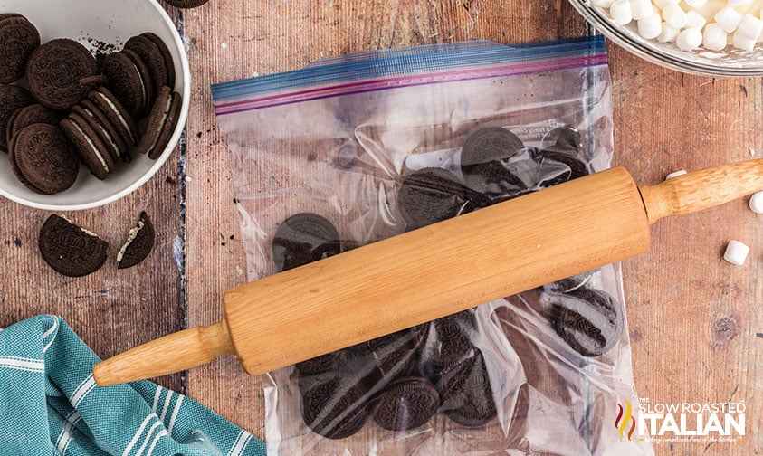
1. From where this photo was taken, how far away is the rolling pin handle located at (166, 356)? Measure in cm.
54.6cm
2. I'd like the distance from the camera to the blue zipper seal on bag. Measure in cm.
62.1cm
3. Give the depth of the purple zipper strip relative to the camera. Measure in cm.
62.1cm
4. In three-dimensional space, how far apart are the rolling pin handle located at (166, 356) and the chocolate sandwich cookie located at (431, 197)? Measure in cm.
19.2cm
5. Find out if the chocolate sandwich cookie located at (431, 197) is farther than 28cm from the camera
yes
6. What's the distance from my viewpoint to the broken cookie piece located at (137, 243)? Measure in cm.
63.3cm
